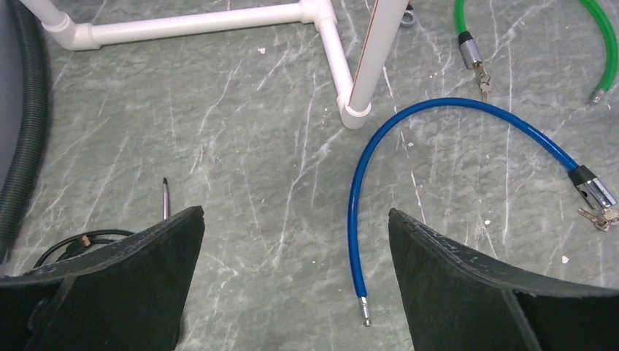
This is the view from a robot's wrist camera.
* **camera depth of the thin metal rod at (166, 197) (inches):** 16
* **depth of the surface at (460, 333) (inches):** 3
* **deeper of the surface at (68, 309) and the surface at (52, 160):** surface at (52, 160)
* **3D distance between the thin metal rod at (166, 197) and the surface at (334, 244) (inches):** 9
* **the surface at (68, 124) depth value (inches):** 16
